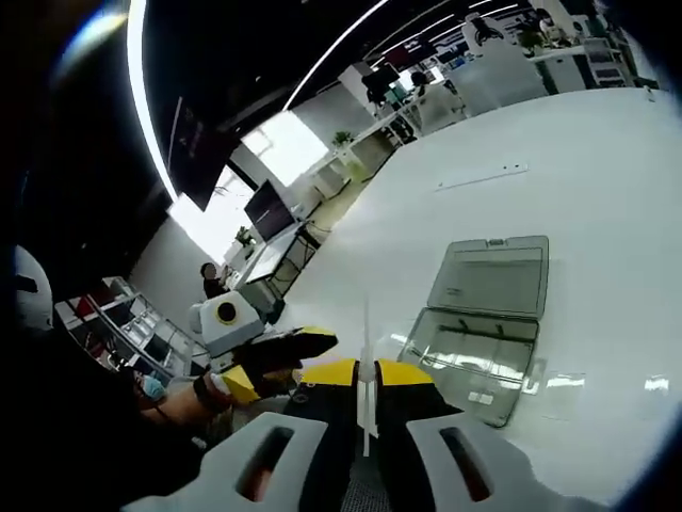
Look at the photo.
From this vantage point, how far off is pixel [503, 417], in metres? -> 0.160 metres
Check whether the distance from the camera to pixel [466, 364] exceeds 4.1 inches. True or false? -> True
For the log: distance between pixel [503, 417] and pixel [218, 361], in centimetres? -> 31.7 centimetres
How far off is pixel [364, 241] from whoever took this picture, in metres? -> 0.677 metres
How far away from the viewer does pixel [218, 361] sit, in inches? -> 7.6 inches
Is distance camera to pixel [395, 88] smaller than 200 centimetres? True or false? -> False
